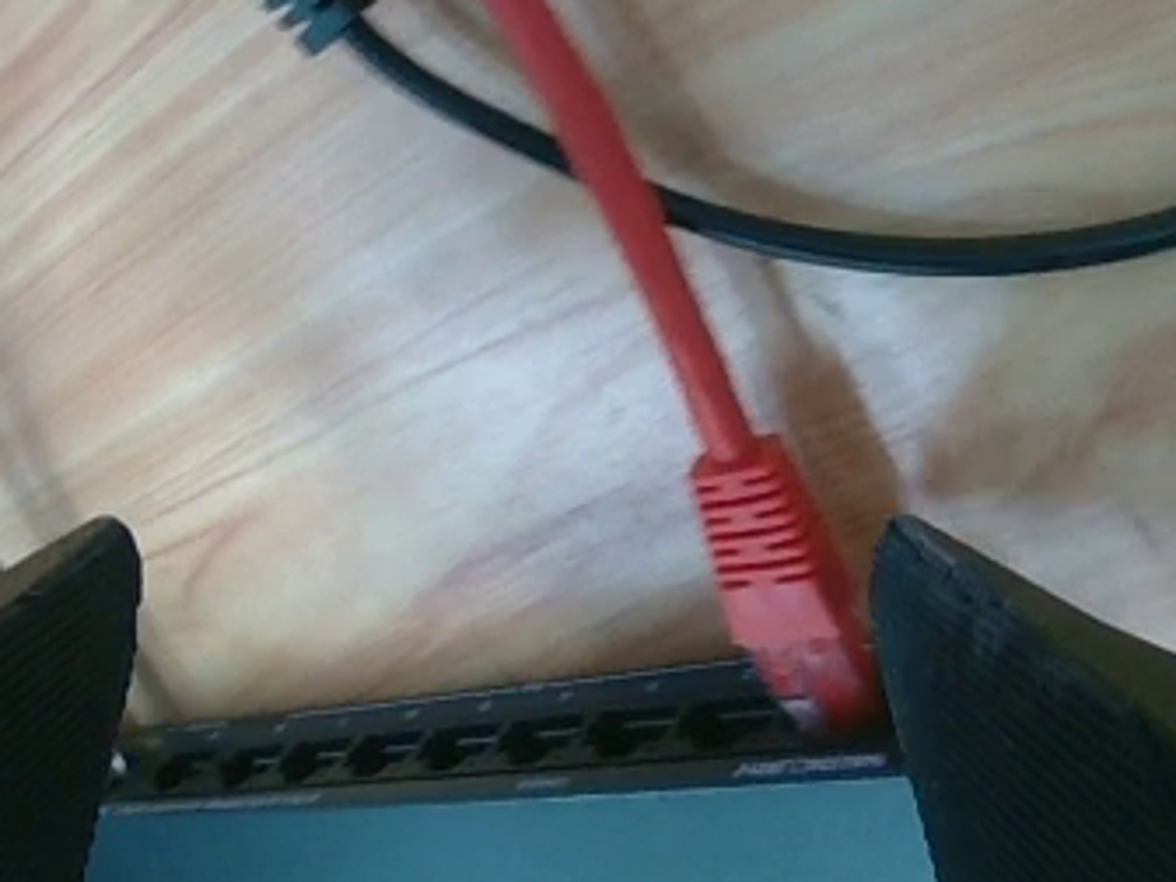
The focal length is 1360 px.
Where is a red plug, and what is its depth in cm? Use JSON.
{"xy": [785, 586], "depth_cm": 14.9}
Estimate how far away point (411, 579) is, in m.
0.199
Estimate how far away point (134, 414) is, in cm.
20.8
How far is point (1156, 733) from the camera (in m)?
0.085
